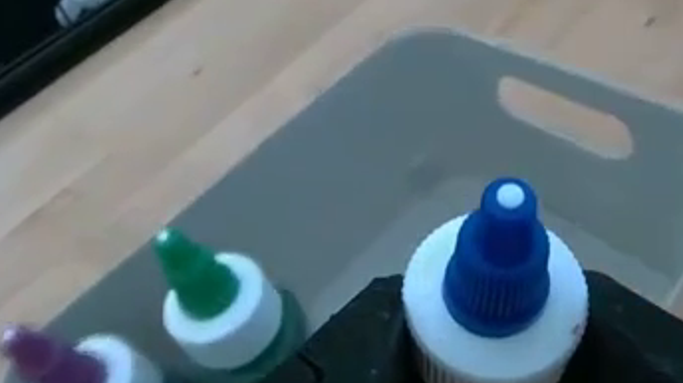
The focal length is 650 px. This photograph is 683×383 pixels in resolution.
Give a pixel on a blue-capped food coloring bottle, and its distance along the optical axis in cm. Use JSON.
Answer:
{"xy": [495, 290], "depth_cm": 8.0}

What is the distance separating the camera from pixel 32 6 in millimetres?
1856

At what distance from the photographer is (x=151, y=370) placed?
165 mm

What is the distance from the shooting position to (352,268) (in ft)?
0.921

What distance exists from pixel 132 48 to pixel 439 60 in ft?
0.987

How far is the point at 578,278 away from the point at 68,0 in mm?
1592

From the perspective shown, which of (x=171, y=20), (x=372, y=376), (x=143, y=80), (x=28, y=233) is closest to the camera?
(x=372, y=376)

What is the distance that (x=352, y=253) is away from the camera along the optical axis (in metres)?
0.281

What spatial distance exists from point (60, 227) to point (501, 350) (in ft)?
1.083

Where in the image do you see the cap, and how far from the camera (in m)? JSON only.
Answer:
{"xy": [487, 380], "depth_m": 0.083}

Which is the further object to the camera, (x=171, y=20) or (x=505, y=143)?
(x=171, y=20)

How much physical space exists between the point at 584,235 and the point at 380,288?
0.182m

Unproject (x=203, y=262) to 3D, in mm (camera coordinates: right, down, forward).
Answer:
(-32, 17, 158)

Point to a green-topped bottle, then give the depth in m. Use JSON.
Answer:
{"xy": [209, 300], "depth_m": 0.160}

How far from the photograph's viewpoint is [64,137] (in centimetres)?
42.5

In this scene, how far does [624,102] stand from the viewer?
0.645 ft

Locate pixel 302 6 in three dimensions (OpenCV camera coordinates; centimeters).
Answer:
(-2.6, -12.8, 44.8)

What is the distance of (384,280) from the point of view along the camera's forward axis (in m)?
0.102

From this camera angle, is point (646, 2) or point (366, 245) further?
point (646, 2)

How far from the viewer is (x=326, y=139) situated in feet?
0.812
